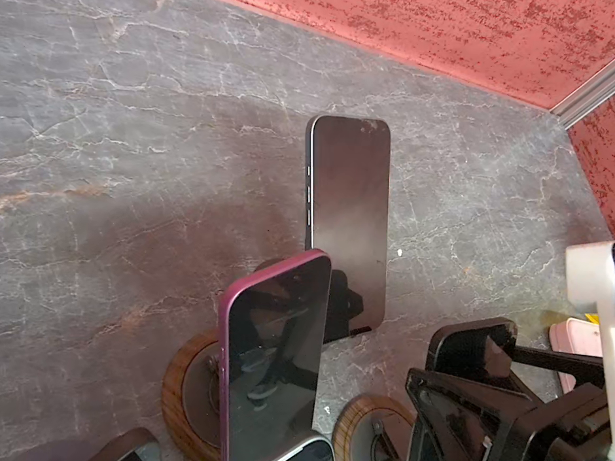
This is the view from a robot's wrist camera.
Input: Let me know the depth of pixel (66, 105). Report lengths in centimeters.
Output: Roughly 36.2 cm.
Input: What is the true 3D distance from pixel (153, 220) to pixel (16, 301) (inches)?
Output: Somewhere around 4.2 in.
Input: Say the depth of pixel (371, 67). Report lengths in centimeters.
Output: It's roughly 59.1 cm from the lens.
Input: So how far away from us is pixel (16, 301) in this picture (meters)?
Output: It's 0.281 m away.
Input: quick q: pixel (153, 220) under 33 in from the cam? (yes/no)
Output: Yes.
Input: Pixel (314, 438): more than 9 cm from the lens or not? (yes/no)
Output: Yes.
